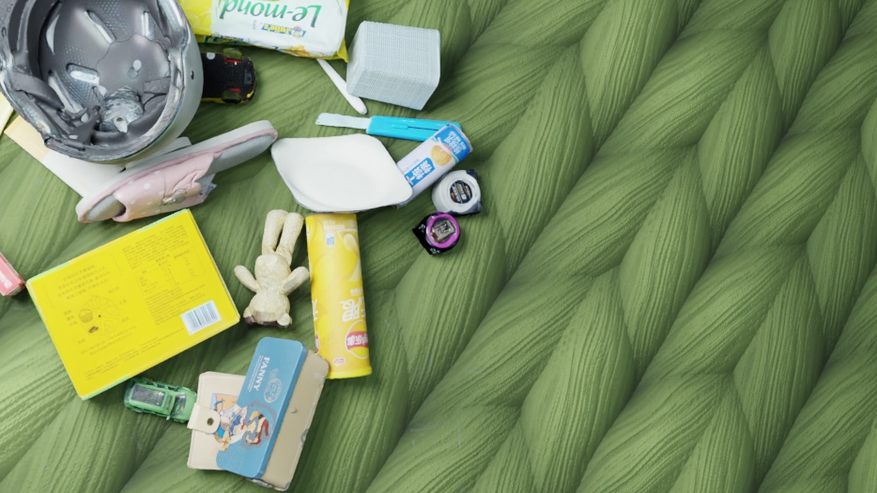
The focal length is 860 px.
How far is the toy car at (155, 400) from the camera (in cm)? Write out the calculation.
Endpoints: (124, 391), (193, 407)
True size ≈ 8.7 cm
Size in pixels = √((193 - 124)² + (407 - 391)²) = 71 px
Depth = focal length · true size / size in pixels = 860 · 8.7 / 71 = 105.4 cm
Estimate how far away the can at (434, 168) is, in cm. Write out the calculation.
Endpoints: (398, 205), (471, 147)
True size ≈ 12.9 cm
Size in pixels = √((471 - 398)² + (205 - 147)²) = 93 px
Depth = focal length · true size / size in pixels = 860 · 12.9 / 93 = 119.3 cm
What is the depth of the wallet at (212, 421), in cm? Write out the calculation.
Endpoints: (222, 372), (199, 469)
True size ≈ 12.4 cm
Size in pixels = √((222 - 199)² + (469 - 372)²) = 100 px
Depth = focal length · true size / size in pixels = 860 · 12.4 / 100 = 106.6 cm
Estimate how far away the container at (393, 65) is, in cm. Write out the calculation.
Endpoints: (346, 66), (440, 66)
True size ≈ 12.9 cm
Size in pixels = 440 - 346 = 94 px
Depth = focal length · true size / size in pixels = 860 · 12.9 / 94 = 118.0 cm
